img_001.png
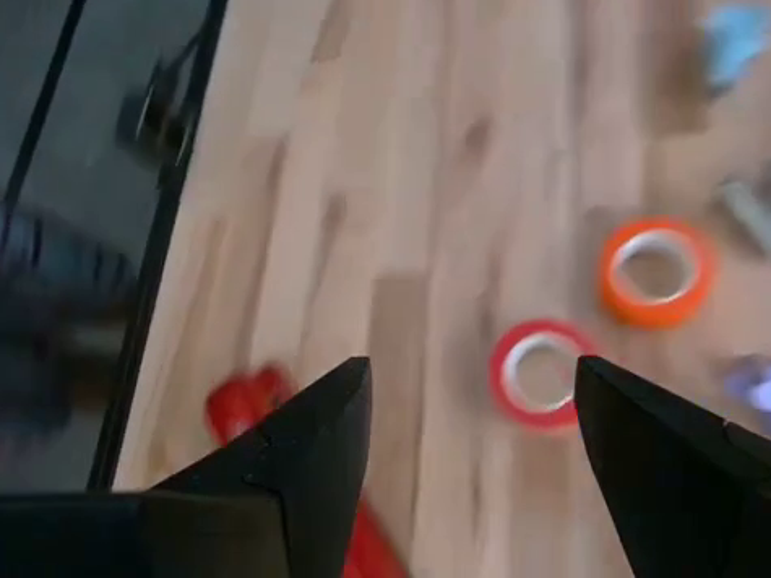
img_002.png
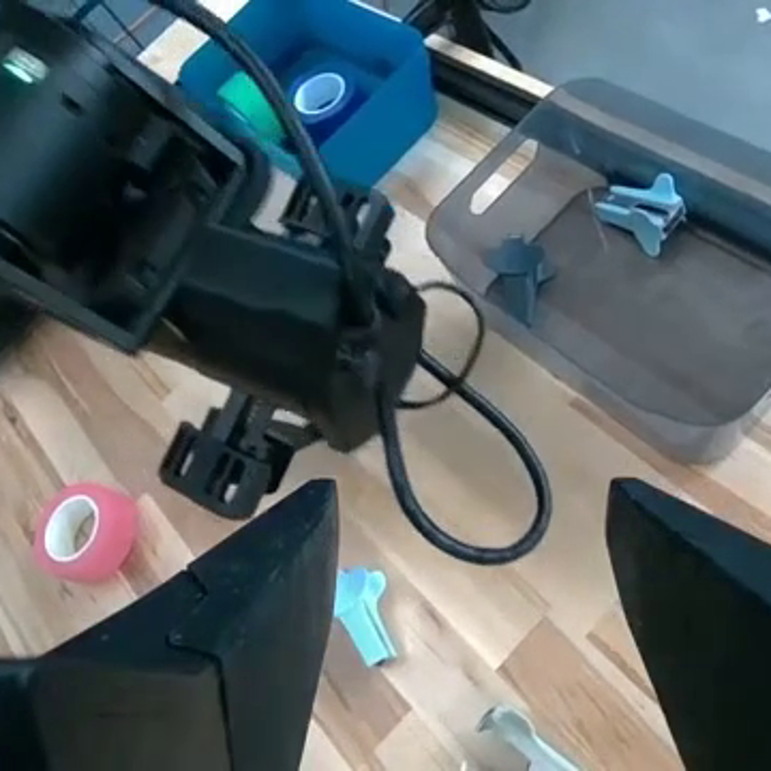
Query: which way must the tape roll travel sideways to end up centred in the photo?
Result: Right.
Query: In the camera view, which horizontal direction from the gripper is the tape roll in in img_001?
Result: Right.
